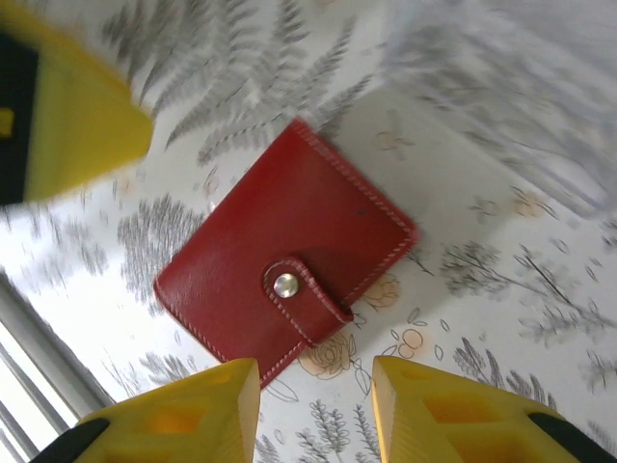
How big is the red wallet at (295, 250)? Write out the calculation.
Real size: about 10.2 cm
Edges: (208, 350), (361, 176)
Size in pixels = sqrt((361 - 208)^2 + (350 - 176)^2) = 232 px
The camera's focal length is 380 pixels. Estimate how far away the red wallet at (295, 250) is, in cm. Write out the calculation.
Depth = focal length * real size / size in pixels = 380 * 10.2 / 232 = 16.7 cm
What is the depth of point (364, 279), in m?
0.153
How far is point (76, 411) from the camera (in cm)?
22.4
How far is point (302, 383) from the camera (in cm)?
18.0
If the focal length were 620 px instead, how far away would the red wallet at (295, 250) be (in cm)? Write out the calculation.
Depth = focal length * real size / size in pixels = 620 * 10.2 / 232 = 27.3 cm
